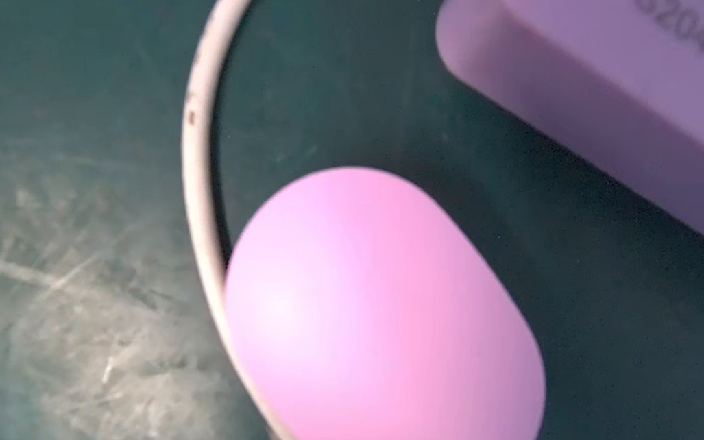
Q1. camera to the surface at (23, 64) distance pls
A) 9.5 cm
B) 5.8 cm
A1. A

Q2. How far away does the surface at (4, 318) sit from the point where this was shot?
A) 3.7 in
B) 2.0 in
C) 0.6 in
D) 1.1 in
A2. A

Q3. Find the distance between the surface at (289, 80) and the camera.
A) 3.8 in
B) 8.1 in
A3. A

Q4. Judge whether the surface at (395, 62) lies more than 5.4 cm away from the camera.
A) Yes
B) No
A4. A

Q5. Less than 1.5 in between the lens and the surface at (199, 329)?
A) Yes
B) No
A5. B

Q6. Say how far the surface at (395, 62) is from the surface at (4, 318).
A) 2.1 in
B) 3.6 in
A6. B

